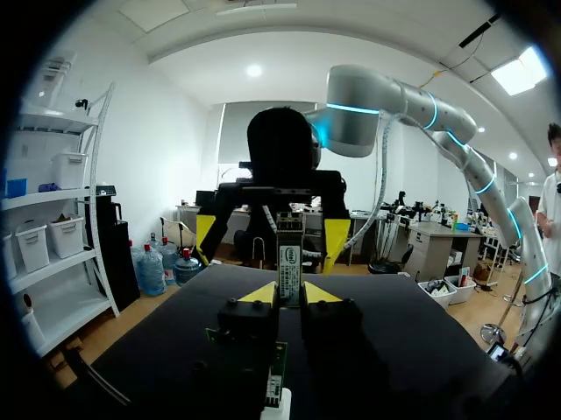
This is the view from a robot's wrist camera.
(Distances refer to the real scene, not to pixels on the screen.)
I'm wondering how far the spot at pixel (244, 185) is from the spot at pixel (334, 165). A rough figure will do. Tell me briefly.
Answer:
278 centimetres
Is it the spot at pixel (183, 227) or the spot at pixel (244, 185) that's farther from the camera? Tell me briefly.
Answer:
The spot at pixel (183, 227).
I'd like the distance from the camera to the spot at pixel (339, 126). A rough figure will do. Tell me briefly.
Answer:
The camera is 28 centimetres from the spot at pixel (339, 126).
